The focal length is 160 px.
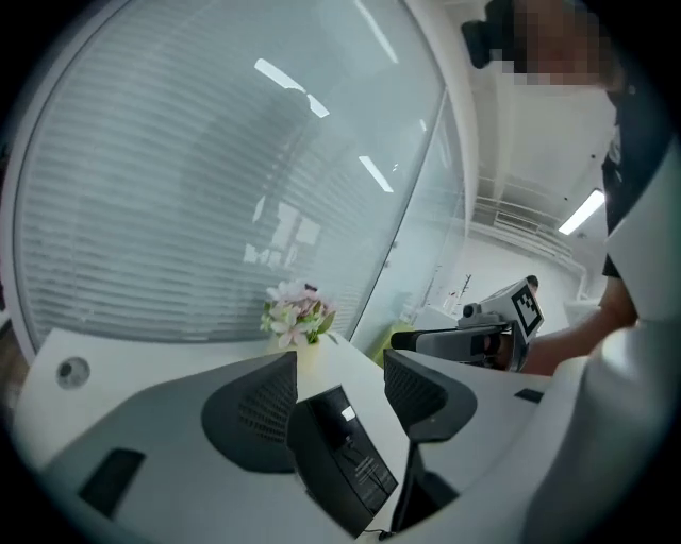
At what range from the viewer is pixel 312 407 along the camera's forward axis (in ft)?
0.870

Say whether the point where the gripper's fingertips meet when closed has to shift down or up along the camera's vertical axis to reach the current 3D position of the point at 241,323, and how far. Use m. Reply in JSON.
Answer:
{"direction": "down", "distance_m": 0.076}

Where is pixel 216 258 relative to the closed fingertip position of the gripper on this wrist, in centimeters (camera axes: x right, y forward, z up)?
(-26.0, 17.2, 8.3)

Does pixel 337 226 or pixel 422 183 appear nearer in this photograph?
pixel 337 226

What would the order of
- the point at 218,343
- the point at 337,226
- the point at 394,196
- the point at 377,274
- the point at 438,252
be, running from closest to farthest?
the point at 218,343 < the point at 337,226 < the point at 394,196 < the point at 377,274 < the point at 438,252

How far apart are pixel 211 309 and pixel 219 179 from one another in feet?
0.903

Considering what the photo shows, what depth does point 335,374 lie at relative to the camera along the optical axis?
1.279 feet

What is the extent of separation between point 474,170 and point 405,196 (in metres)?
2.163

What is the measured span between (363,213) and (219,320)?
0.525 m

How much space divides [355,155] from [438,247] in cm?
132.1

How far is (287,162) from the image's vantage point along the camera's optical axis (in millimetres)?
305

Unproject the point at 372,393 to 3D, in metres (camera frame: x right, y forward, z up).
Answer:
(0.089, 0.368, -0.325)

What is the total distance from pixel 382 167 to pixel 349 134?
7.23 inches

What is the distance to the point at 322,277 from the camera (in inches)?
20.11

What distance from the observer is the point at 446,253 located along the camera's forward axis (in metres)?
1.733

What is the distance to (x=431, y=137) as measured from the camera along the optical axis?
0.638 metres

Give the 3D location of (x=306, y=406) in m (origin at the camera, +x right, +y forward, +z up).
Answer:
(-0.066, 0.263, -0.267)

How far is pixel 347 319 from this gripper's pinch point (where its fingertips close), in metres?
0.602

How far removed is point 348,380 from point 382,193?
62.7 cm

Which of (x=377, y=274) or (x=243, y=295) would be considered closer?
(x=243, y=295)

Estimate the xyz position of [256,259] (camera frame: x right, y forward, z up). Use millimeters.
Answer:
(-192, 347, 31)

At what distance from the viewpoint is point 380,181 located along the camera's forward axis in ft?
1.713

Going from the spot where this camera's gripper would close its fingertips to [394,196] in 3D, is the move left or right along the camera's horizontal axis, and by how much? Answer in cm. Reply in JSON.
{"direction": "right", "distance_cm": 21.5}

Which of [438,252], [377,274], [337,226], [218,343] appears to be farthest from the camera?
[438,252]

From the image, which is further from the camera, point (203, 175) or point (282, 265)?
point (282, 265)

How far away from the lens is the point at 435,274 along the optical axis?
167.2cm

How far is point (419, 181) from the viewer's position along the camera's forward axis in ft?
2.243
